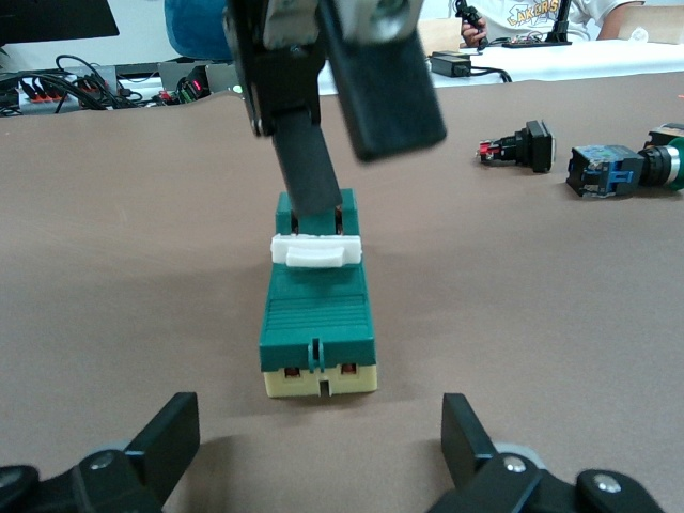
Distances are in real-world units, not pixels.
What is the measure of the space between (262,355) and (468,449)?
77mm

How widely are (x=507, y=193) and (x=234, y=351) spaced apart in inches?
9.59

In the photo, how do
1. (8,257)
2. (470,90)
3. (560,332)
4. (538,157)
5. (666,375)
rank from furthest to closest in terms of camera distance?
(470,90)
(538,157)
(8,257)
(560,332)
(666,375)

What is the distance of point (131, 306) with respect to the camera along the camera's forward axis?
8.75 inches

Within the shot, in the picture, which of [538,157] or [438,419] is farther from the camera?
[538,157]

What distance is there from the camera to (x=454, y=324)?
198 millimetres

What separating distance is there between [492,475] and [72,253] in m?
0.284

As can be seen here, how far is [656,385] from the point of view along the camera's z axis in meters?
0.162

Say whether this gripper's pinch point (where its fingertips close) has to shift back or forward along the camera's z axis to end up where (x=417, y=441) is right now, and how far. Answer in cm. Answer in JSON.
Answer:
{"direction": "back", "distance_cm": 1.8}

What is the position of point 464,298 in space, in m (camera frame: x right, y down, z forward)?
(0.062, 0.019, 0.215)

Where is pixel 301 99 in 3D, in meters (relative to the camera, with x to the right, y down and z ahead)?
(-0.020, -0.073, 0.186)

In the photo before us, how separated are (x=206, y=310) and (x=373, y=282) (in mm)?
90

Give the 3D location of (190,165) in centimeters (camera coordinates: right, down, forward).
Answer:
(-15.7, -9.8, 42.0)

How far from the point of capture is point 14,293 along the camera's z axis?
237mm

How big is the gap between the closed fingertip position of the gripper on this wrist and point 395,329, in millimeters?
56

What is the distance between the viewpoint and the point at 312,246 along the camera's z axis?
17.7 cm

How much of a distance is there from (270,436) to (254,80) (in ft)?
0.468

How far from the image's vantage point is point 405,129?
12.6 centimetres

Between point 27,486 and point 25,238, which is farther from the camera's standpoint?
point 25,238

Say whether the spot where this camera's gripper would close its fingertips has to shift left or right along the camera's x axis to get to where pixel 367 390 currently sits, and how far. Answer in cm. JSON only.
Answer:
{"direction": "right", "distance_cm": 1.9}

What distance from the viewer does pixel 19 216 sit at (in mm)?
331

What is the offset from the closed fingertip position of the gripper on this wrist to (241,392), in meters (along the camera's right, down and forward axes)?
(-0.032, -0.009, 0.004)

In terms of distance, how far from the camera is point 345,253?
0.179 m

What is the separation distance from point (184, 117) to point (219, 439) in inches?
22.45

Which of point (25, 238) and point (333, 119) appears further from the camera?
point (333, 119)

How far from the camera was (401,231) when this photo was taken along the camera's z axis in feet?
0.919

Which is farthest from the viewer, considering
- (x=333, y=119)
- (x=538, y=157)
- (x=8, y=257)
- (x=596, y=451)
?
(x=333, y=119)
